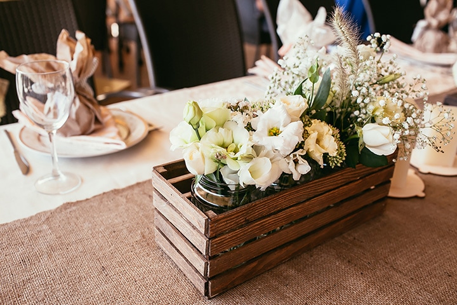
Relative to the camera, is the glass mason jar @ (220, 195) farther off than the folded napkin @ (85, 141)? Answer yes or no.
No
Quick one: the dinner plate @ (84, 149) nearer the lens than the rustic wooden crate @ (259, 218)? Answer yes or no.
No
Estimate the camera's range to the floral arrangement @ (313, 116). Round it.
35 inches
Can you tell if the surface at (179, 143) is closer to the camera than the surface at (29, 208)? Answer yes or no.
Yes
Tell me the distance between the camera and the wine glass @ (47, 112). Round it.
38 inches
